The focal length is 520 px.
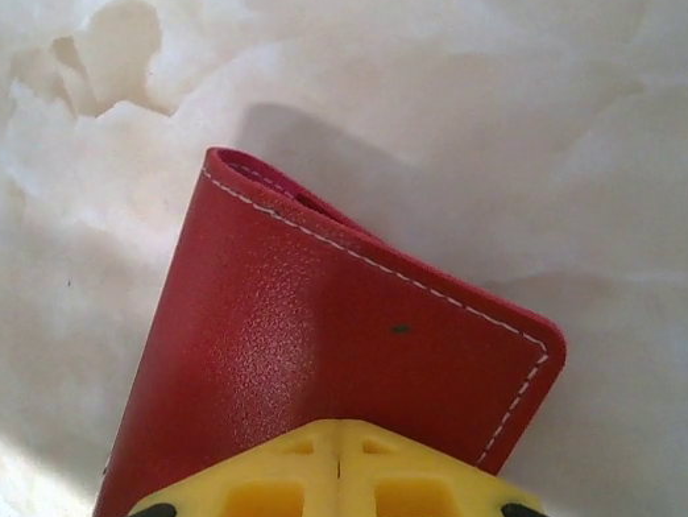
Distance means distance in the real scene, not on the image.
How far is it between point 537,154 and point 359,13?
0.135 feet

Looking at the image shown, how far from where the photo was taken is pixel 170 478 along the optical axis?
0.355 feet

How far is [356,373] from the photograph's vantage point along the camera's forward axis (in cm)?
8.6

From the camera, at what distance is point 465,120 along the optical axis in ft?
0.291

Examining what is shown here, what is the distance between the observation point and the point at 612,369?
0.085 meters

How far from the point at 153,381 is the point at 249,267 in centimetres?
3.6

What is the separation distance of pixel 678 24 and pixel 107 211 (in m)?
0.128

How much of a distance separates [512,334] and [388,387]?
21 mm

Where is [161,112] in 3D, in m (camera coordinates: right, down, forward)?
(-0.043, -0.034, 0.121)

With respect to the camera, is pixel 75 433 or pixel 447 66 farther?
pixel 75 433

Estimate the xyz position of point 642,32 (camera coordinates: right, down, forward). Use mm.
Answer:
(43, -33, 75)

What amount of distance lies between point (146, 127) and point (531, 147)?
8.8 cm

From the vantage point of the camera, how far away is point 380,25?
9.3 centimetres

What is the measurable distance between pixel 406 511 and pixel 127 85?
112mm

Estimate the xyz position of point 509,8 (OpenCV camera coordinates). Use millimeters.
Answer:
(27, -40, 82)

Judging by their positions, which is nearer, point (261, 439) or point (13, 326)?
point (261, 439)

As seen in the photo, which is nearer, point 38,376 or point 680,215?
point 680,215

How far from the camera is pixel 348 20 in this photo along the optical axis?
95 millimetres

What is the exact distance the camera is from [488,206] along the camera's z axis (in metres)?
0.089

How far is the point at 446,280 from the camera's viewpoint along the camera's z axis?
3.13 inches

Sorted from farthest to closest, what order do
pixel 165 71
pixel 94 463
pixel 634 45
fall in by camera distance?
pixel 94 463
pixel 165 71
pixel 634 45

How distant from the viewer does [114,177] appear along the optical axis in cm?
13.2

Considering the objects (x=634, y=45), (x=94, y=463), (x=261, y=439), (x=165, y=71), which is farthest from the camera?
(x=94, y=463)
